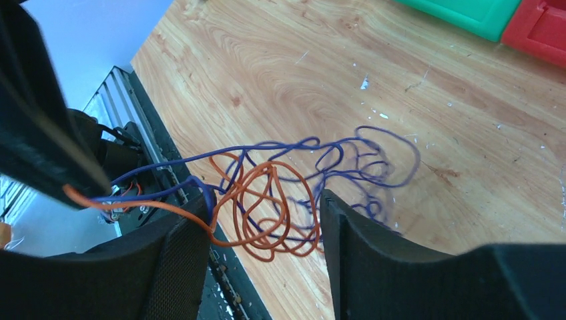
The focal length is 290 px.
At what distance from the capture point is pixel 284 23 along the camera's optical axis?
0.381 m

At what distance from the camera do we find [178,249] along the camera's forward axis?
0.299 ft

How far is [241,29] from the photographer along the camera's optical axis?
1.404ft

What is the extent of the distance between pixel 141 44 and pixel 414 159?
636 millimetres

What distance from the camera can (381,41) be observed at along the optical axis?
0.963ft

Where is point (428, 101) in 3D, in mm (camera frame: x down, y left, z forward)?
(-51, -130, 252)

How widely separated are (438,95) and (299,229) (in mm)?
176

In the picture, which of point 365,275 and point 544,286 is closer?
point 544,286

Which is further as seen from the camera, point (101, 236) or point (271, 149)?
point (101, 236)

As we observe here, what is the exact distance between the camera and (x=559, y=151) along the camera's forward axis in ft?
0.638

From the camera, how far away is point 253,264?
11.82 inches

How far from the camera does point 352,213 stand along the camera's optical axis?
10.8cm

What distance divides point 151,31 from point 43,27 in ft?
0.620

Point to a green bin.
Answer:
(467,9)

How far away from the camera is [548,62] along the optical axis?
0.695ft

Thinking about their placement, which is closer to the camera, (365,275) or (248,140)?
(365,275)

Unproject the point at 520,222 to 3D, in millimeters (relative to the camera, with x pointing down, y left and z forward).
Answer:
(44, -165, 195)

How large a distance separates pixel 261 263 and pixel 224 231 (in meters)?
0.064
